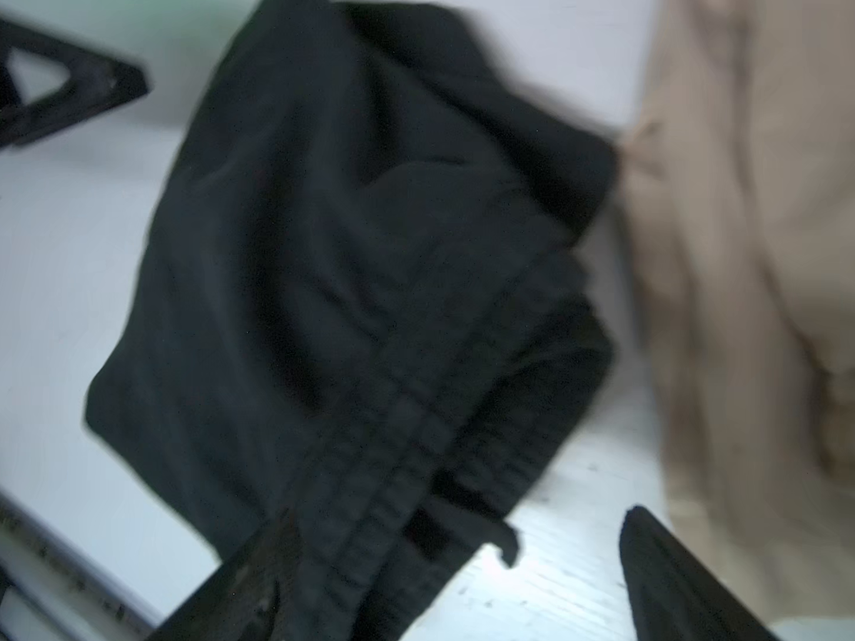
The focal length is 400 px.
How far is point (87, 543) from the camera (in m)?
0.28
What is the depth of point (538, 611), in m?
0.18
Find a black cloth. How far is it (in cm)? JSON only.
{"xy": [355, 369], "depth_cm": 16.2}
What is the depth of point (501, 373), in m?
0.15
